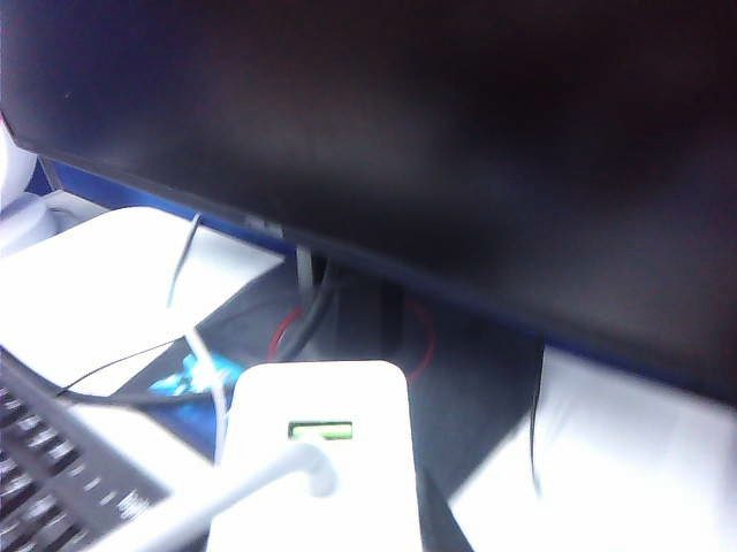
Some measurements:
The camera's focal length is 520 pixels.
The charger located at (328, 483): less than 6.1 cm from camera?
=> no
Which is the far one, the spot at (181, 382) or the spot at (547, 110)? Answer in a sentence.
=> My answer is the spot at (181, 382).
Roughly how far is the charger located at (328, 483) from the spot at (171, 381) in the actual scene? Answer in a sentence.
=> The distance is about 33.3 cm.
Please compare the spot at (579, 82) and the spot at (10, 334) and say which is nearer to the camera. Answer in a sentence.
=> The spot at (579, 82) is in front.
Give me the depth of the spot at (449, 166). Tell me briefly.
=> 19.2 cm or so.
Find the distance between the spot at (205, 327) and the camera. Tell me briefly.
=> Maybe 42.9 cm.
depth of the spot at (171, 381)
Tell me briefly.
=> Looks like 38.3 cm.
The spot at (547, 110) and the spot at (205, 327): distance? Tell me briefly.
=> Roughly 34.4 cm in a straight line.
